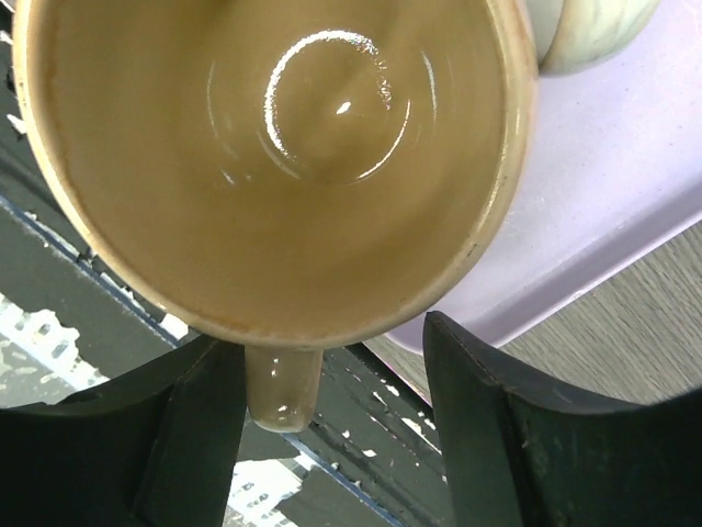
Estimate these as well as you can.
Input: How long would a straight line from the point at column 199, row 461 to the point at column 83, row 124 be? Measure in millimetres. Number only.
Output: 73
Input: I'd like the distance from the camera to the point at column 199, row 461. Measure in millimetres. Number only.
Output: 92
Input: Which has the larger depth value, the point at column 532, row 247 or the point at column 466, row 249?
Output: point at column 532, row 247
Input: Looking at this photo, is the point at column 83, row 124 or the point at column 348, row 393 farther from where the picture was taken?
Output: point at column 348, row 393
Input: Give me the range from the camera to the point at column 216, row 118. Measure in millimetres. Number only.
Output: 130
